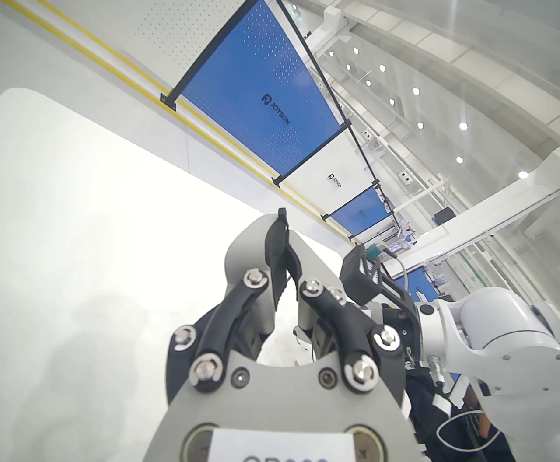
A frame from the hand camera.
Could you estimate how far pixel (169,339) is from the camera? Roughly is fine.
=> I'd estimate 21 cm.
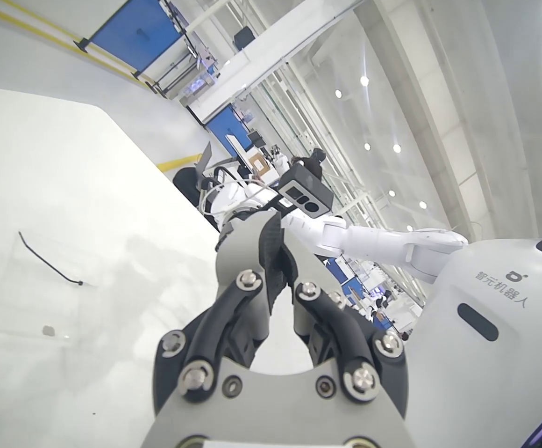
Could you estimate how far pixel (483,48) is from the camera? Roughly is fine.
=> I'd estimate 219 cm.
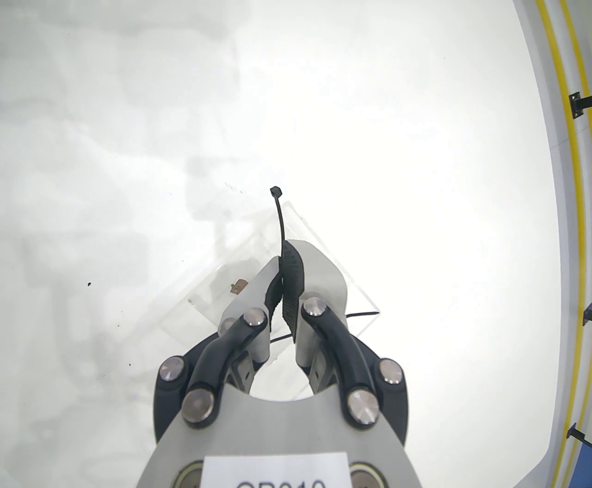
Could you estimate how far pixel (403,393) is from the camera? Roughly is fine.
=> I'd estimate 6 cm.
